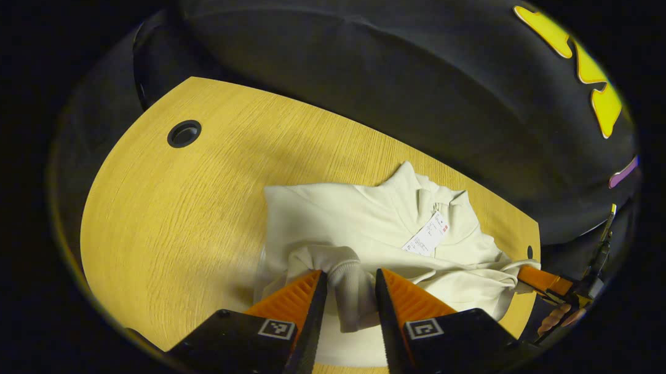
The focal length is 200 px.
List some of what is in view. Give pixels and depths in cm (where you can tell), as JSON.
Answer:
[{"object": "ribbed sleeve cuff", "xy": [350, 292], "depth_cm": 11.4}, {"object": "wooden table", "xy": [165, 212]}, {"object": "cream high-neck garment", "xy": [356, 225]}, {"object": "paper tag", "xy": [425, 240]}]

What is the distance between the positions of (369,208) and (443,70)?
240 millimetres

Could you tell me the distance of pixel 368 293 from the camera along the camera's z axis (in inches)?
4.62

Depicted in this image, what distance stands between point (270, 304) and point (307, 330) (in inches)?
1.14

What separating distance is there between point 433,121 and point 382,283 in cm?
27.2

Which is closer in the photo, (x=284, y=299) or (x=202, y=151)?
(x=284, y=299)

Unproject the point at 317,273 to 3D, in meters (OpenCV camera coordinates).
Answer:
(-0.012, 0.066, 0.121)

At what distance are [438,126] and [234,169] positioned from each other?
0.313 metres

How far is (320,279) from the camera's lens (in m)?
0.116

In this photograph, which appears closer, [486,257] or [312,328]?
[312,328]

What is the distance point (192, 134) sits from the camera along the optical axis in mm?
244

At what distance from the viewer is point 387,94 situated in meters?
0.265

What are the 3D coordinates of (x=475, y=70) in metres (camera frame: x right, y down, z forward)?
(0.176, -0.176, 0.159)

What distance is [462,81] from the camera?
0.604 feet

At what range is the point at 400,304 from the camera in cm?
8.1

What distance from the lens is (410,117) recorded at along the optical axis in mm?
276

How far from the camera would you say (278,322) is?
2.53 inches

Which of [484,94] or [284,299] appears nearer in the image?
[284,299]
